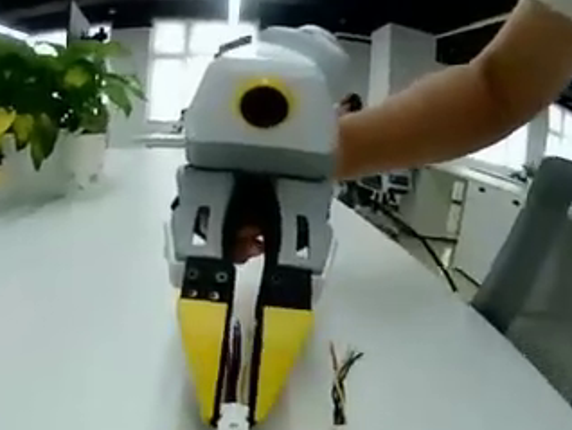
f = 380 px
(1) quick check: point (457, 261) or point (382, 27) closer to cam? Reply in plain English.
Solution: Looking at point (457, 261) and point (382, 27), the camera sits closer to point (457, 261).
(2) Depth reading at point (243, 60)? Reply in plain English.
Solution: As far as I can tell, point (243, 60) is 0.18m from the camera.
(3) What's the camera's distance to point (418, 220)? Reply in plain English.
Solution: From where the picture was taken, point (418, 220) is about 3.71m away.
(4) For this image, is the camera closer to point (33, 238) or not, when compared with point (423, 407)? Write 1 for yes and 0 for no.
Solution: 0
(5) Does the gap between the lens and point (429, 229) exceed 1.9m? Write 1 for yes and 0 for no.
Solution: 1
